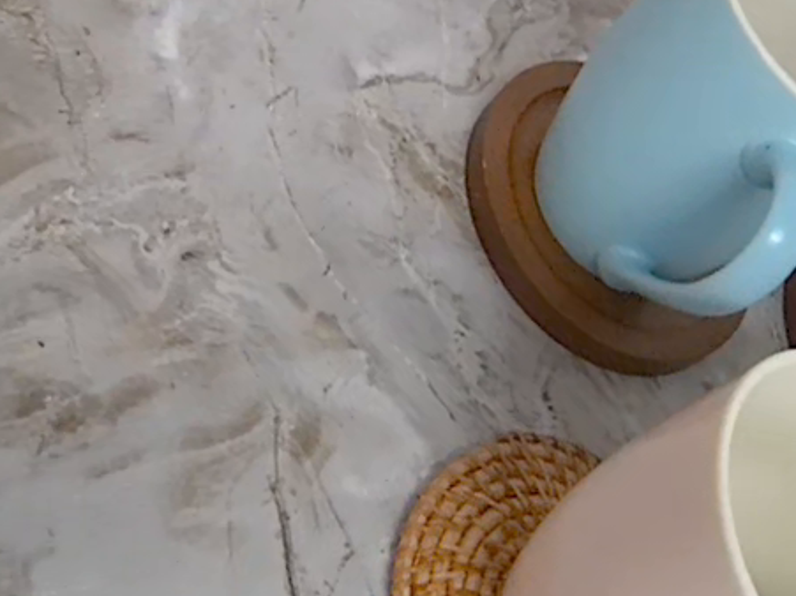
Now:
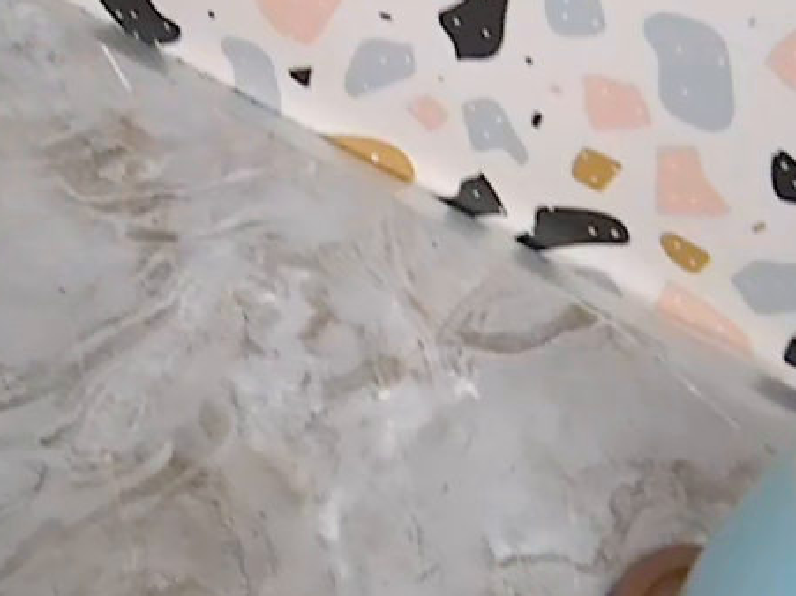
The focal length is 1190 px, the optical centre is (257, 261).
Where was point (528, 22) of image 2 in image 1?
out of view
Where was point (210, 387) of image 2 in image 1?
out of view
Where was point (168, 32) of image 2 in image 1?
out of view
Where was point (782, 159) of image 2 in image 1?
out of view
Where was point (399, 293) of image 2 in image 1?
out of view
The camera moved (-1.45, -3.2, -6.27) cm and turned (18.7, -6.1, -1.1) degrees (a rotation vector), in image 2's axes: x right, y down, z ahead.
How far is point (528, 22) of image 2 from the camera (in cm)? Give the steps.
Match in image 1: out of view, so can't triangulate
Depth ≈ 55.2 cm
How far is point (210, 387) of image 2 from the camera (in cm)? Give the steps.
Match in image 1: out of view, so can't triangulate
Depth ≈ 45.9 cm
